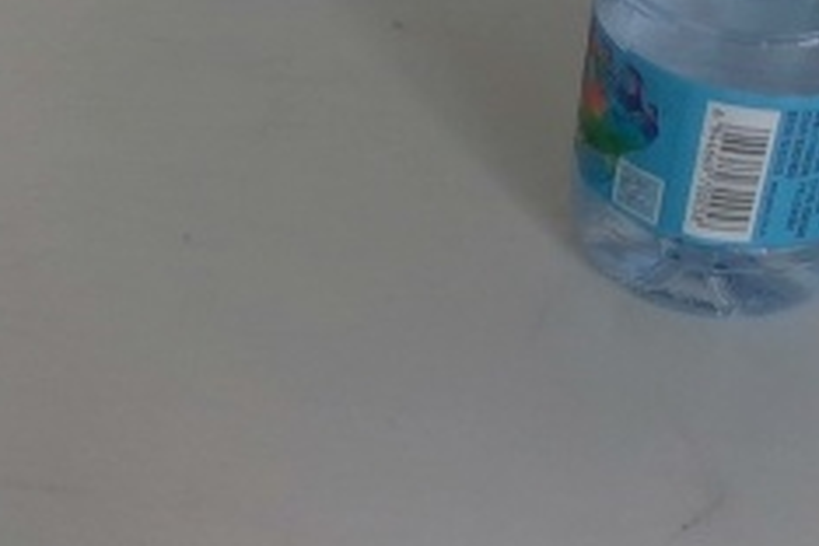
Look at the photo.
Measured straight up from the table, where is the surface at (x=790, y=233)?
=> It's 1.3 inches up.
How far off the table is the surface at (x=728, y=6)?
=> Its height is 3.2 inches.
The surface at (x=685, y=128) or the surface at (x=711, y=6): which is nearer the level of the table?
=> The surface at (x=685, y=128) is lower.
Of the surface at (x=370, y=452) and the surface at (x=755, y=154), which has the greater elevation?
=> It's the surface at (x=755, y=154).
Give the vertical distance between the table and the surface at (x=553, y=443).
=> Its height is 0.0 inches.
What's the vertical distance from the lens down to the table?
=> The camera is at 8.8 inches.
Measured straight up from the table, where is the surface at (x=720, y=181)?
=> It's 1.7 inches up.
